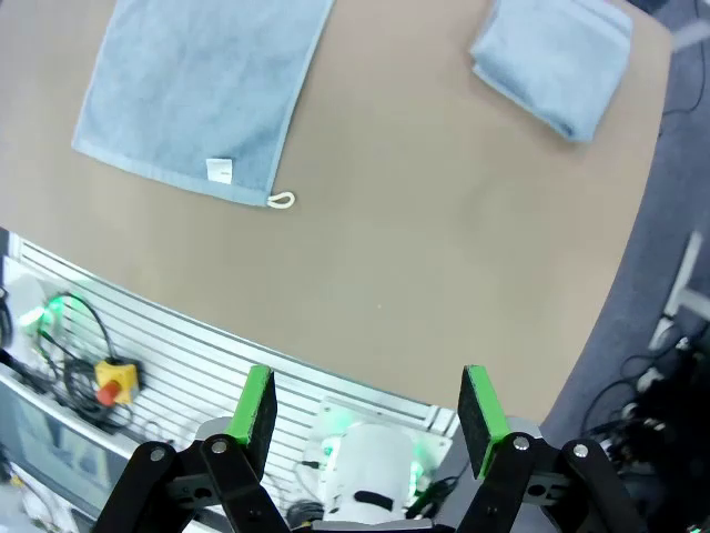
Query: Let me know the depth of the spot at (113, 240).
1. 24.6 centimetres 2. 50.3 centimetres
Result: 2.
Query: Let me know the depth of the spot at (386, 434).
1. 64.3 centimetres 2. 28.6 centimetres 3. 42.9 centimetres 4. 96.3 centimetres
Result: 1.
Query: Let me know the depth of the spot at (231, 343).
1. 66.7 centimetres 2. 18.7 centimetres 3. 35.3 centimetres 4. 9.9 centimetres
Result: 1.
